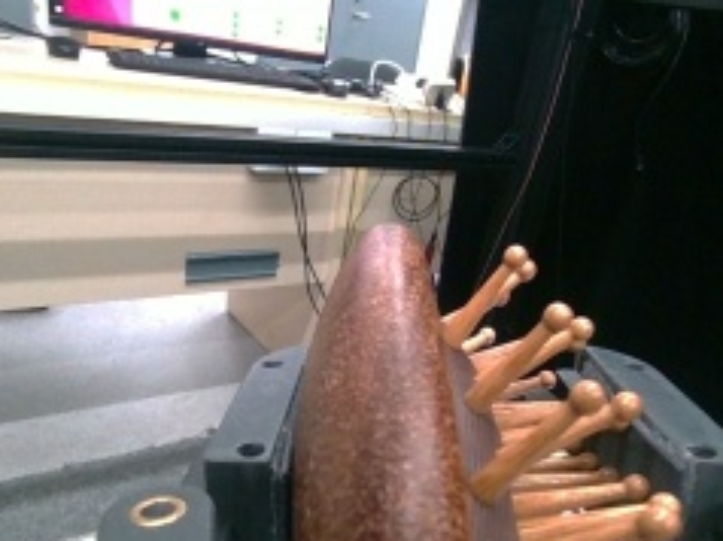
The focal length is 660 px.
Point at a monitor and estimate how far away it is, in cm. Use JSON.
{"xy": [256, 34], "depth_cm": 152.2}
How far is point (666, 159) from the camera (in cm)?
126.5
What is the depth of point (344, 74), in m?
1.612
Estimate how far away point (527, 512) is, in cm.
9.1
